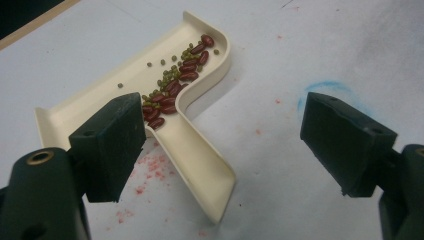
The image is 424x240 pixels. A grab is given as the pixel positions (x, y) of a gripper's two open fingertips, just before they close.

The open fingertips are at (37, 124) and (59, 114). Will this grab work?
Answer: Yes

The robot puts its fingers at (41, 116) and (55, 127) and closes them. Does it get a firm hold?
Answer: No

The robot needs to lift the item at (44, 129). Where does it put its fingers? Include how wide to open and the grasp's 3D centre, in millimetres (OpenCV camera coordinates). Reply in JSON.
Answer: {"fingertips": [[31, 128], [65, 119]], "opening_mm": 37, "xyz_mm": [-154, 4, 203]}

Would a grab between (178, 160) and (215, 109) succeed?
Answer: No

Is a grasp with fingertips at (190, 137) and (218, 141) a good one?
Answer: No

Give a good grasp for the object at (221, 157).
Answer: [[195, 156], [222, 133]]

